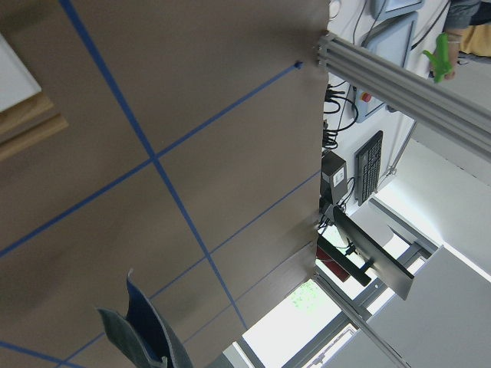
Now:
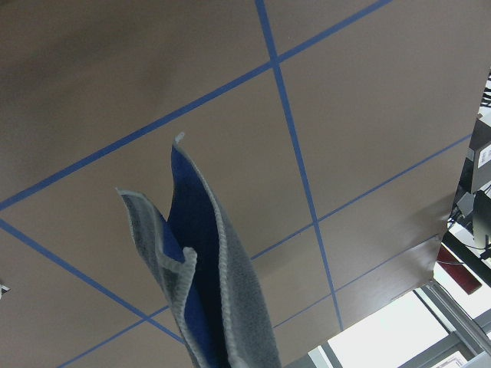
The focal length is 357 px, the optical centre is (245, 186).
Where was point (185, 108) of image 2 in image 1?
[83, 201]
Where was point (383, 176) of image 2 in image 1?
[257, 211]
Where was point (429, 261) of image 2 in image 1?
[310, 260]
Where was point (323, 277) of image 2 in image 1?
[222, 293]
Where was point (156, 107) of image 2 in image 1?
[57, 205]
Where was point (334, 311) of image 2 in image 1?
[237, 316]
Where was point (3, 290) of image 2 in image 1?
out of view
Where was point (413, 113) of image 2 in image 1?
[271, 166]
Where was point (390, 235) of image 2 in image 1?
[273, 250]
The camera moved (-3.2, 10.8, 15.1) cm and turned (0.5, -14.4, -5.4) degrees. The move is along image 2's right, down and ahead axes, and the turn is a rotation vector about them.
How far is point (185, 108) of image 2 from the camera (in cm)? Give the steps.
Match in image 1: (83, 201)
Lens distortion: small
Without the rotation = (83, 201) rotated by (-0.5, 14.4, 5.4) degrees = (181, 193)
Disparity in y = 193 - 108 = 85 px
Pixels from centre = 193 - 186 = 7 px
Depth = (focal length × move down - pixels from centre × move ahead) / disparity = (357 × 10.8 - 7 × 15.1) / 85 = (3855.6 - 105.7) / 85 = 3749.9 / 85 = 44.1 cm
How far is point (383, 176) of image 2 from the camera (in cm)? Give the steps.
Match in image 1: (257, 211)
Lens distortion: small
Without the rotation = (257, 211) rotated by (-0.5, 14.4, 5.4) degrees = (347, 221)
Disparity in y = 221 - 176 = 45 px
Pixels from centre = 221 - 186 = 35 px
Depth = (focal length × move down - pixels from centre × move ahead) / disparity = (357 × 10.8 - 35 × 15.1) / 45 = (3855.6 - 528.5) / 45 = 3327.1 / 45 = 73.9 cm
